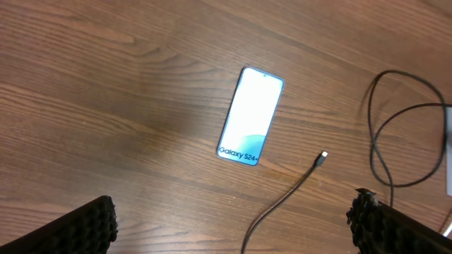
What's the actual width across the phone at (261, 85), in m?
0.074 m
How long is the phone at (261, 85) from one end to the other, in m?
0.158 m
